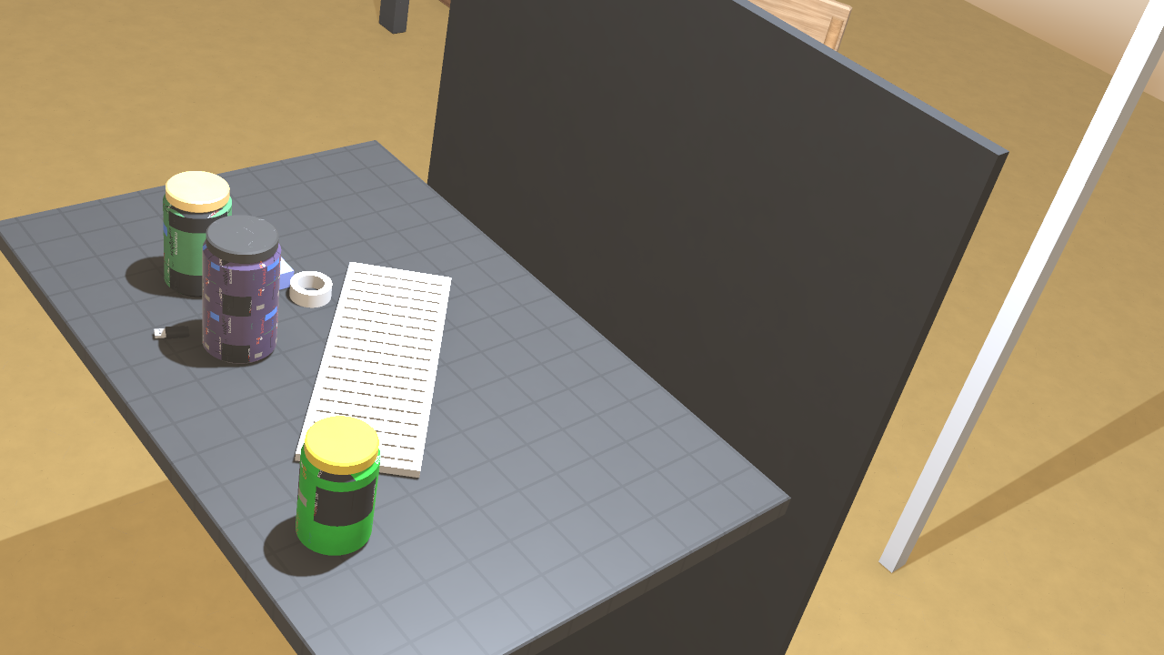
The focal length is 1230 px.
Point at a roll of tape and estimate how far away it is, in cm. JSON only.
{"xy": [310, 296], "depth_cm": 148.3}
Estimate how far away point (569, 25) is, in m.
1.620
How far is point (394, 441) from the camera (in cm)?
131.1
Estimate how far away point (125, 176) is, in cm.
319.7
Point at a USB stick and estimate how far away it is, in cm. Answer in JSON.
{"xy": [172, 332], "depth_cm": 139.5}
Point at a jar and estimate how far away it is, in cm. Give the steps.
Position in the image: (189, 226)
Edges: (197, 171), (197, 296)
Span in pixels = 296 - 171 = 125 px
Real span ≈ 14.7 cm
Distance from the camera = focal length · real span / span in pixels = 1230 · 14.7 / 125 = 144.6 cm
